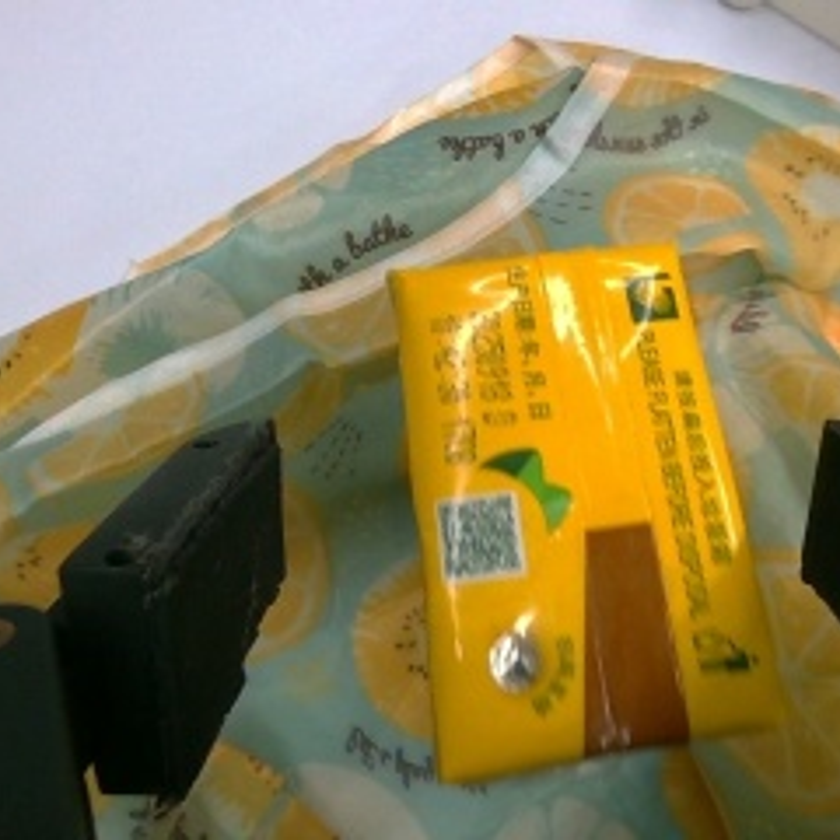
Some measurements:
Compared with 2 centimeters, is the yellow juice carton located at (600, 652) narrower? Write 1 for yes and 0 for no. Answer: 0
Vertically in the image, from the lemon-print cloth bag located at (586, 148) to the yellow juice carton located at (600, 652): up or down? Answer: down
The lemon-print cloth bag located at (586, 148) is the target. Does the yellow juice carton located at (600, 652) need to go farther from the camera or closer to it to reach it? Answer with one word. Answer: farther
